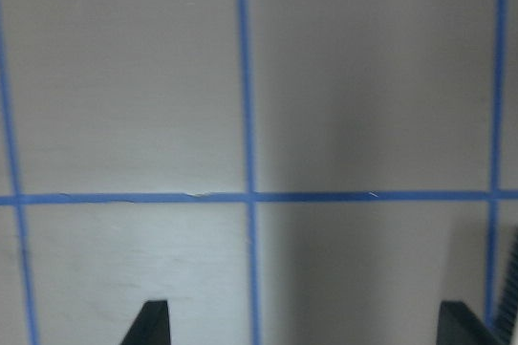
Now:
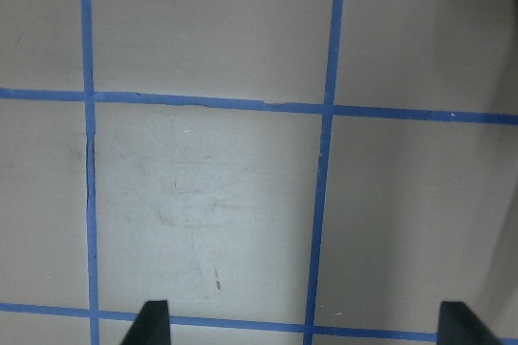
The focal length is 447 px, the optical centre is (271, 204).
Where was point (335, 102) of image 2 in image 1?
[257, 190]
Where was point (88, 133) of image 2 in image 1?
[19, 235]
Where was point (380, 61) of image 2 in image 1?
[297, 148]
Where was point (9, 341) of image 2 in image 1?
out of view
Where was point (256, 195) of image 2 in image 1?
[189, 284]
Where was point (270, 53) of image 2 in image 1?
[190, 147]
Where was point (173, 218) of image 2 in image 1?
[109, 312]
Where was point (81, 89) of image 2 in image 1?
[9, 193]
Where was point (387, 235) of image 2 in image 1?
[323, 315]
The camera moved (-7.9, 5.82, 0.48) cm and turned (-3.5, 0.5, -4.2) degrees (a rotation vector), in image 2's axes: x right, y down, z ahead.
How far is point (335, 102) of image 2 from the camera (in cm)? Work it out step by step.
In image 1: (257, 190)
Lens distortion: small
With the camera's turn undone = (257, 190) rotated by (3.5, -0.5, 4.2) degrees = (255, 161)
Disparity in x = 255 − 335 = -80 px
Pixels from centre = 255 − 271 = -16 px
Depth = (focal length × move right − pixels from centre × move ahead) / disparity = (447 × (-7.9) − (-16) × 0.48) / (-80) = (-3531.3 − (-7.68)) / (-80) = -3523.62 / (-80) = 44.0 cm
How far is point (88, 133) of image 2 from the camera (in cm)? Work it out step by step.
In image 1: (19, 235)
Lens distortion: small
With the camera's turn undone = (19, 235) rotated by (3.5, -0.5, 4.2) degrees = (14, 189)
Disparity in x = 14 − 88 = -74 px
Pixels from centre = 14 − 271 = -257 px
Depth = (focal length × move right − pixels from centre × move ahead) / disparity = (447 × (-7.9) − (-257) × 0.48) / (-74) = (-3531.3 − (-123.36)) / (-74) = -3407.94 / (-74) = 46.1 cm
